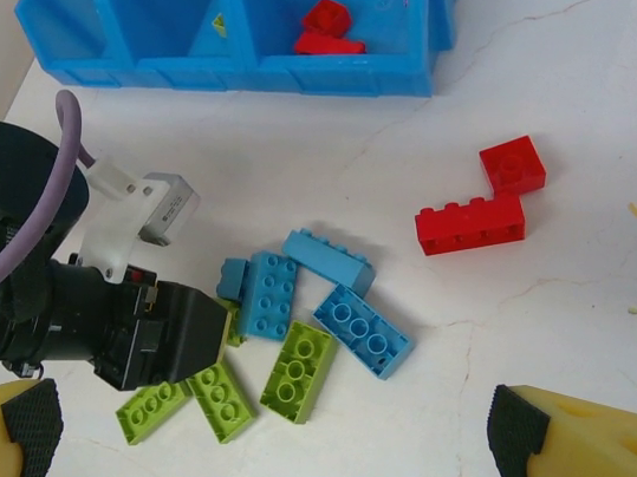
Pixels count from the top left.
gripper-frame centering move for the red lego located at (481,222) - Right: 13.0cm / down: 4.8cm
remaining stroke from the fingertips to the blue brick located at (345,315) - 19.7cm
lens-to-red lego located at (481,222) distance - 28.9cm
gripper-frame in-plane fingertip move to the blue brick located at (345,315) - Right: 5.0cm / down: 12.0cm
